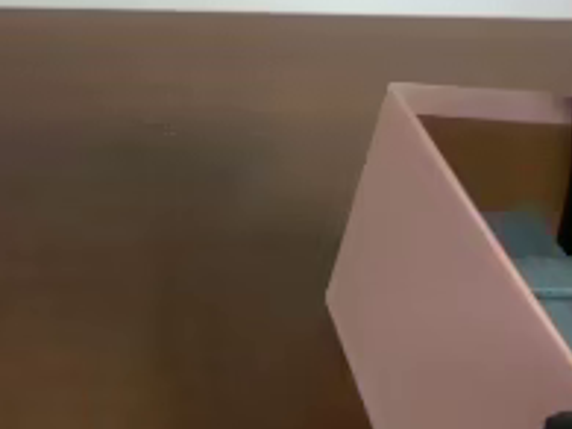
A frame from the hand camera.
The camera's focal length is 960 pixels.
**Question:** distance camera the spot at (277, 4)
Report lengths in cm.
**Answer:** 67.3 cm

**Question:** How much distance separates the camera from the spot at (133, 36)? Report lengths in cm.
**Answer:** 60.3 cm

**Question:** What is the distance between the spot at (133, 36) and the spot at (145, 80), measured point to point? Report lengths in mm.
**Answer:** 62 mm

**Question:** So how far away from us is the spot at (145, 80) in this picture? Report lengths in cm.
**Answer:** 55.5 cm

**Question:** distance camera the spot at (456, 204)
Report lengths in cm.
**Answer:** 29.5 cm

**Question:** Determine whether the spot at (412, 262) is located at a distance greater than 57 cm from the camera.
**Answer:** no

